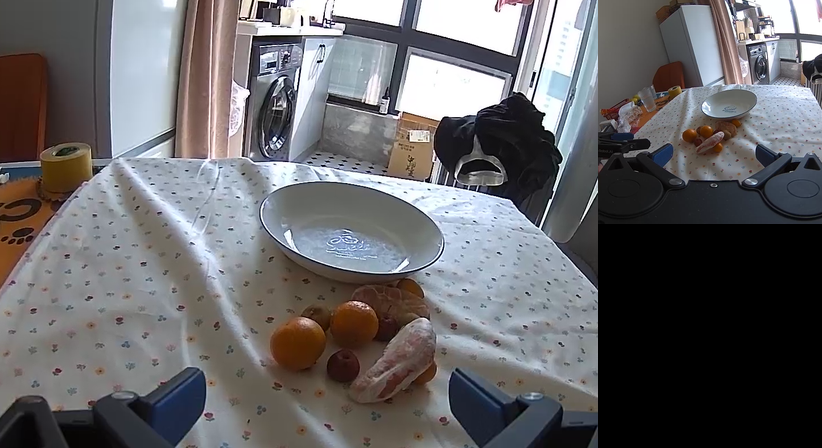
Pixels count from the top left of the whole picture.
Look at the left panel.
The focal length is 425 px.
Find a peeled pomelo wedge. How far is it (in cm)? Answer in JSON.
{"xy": [399, 361], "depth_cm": 30.2}
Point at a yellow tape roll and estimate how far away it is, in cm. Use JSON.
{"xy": [65, 169], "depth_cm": 49.4}
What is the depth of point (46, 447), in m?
0.06
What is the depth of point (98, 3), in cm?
77.3
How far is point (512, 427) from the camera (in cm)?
8.2
